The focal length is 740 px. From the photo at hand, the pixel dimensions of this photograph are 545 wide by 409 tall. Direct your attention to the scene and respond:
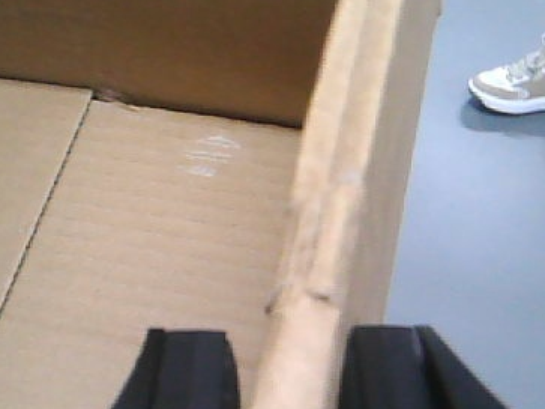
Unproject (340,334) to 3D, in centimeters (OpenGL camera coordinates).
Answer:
(0.9, -1.8, -10.2)

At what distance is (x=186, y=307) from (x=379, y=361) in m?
0.21

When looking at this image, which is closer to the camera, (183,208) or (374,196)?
(374,196)

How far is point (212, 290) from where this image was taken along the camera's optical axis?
1.030 feet

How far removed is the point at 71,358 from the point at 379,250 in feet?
0.61

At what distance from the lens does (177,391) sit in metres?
0.09

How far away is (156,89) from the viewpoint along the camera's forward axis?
342 mm

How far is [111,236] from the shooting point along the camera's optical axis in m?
0.33

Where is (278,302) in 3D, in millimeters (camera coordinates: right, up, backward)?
(1, -14, -105)

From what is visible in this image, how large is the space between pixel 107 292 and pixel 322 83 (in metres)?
0.22

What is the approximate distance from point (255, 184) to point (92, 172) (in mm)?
76

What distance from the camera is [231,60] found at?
0.32 metres

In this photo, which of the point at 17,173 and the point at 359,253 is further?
the point at 17,173

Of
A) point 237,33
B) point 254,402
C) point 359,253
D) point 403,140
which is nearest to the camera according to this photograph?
point 254,402

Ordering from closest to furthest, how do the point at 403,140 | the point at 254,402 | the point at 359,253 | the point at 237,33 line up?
the point at 254,402 < the point at 359,253 < the point at 403,140 < the point at 237,33

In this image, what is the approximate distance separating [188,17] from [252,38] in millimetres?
27

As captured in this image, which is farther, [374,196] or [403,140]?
[403,140]

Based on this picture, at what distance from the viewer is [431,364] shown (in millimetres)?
98

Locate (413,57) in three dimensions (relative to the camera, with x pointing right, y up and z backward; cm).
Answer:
(3.2, 3.3, -16.7)

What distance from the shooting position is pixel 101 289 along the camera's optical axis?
31.7 centimetres

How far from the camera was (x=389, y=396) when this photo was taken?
0.09m

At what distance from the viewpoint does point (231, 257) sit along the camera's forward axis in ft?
1.06

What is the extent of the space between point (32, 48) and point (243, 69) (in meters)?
0.10
